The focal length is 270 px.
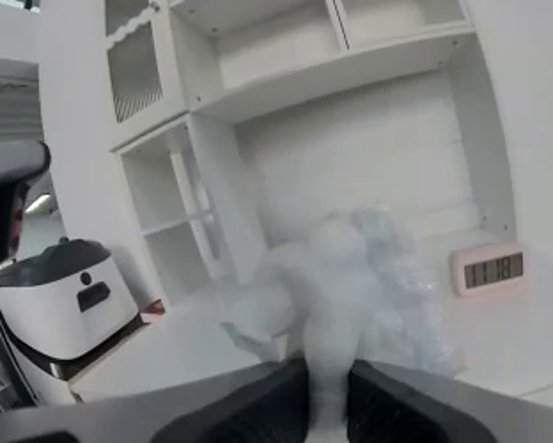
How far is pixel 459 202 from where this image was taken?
70.3 centimetres

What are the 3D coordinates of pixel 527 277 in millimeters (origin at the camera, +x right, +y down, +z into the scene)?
(420, 94, 324)

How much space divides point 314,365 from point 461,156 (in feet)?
2.745

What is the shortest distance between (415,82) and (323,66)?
1.127 feet

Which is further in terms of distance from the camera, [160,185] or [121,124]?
[160,185]

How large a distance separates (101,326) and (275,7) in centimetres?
131.2

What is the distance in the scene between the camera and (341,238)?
0.109 metres

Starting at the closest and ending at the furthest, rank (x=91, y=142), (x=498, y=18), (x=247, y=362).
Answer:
(x=247, y=362), (x=498, y=18), (x=91, y=142)

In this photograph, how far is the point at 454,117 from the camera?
66.4cm

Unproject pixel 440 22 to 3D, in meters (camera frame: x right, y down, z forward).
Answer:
(0.403, -0.540, 0.528)

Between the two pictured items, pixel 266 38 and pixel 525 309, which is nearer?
pixel 525 309

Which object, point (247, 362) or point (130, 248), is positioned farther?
point (130, 248)

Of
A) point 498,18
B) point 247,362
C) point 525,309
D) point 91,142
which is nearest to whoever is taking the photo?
point 525,309

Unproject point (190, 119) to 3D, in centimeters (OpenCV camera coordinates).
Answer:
(-21.8, -25.1, 65.2)

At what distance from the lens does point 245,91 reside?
60.9cm

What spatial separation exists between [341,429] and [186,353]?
485 millimetres

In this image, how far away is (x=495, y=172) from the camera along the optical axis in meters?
0.509

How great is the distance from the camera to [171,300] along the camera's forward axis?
2.618 ft

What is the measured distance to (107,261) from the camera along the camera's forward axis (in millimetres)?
1124

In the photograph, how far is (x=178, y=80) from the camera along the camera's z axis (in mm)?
633

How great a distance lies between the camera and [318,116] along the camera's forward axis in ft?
2.655

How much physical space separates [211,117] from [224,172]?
15.8 cm

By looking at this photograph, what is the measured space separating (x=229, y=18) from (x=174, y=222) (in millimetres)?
636
